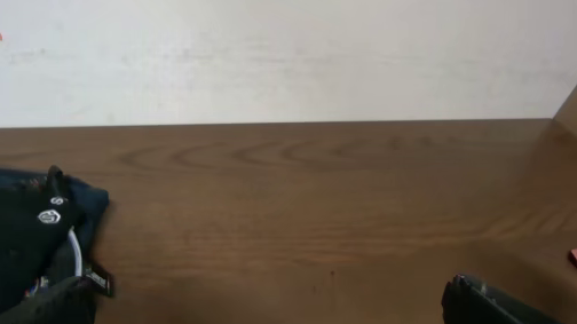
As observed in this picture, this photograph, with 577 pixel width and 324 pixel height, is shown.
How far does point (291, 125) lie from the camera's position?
0.78 meters

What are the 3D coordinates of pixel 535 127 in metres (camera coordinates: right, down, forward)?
(0.626, -0.087, 0.971)

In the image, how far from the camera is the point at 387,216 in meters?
0.62

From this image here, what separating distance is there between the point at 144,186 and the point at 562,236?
718mm

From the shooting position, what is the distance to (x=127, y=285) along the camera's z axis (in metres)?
0.45

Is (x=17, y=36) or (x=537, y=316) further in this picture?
(x=17, y=36)

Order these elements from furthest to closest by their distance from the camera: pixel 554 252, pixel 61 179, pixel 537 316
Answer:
pixel 554 252 → pixel 61 179 → pixel 537 316

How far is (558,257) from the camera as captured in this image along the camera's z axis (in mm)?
625

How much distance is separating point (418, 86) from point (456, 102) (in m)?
0.13

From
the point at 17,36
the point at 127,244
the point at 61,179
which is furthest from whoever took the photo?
the point at 17,36

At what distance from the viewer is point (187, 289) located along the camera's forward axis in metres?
0.46

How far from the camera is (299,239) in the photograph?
55.4 centimetres

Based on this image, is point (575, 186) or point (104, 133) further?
point (575, 186)

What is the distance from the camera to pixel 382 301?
1.641 feet

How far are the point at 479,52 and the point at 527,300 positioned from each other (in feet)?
1.67

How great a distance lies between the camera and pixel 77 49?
583 mm

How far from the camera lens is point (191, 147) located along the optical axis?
2.211ft

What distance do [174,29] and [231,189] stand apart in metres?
0.28

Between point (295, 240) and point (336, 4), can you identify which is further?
point (336, 4)

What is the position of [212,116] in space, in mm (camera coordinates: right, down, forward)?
(-151, -90, 725)

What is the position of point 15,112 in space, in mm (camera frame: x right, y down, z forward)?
(-475, -86, 619)

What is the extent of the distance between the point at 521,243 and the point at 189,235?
54.2 cm

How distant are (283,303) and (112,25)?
0.49 metres
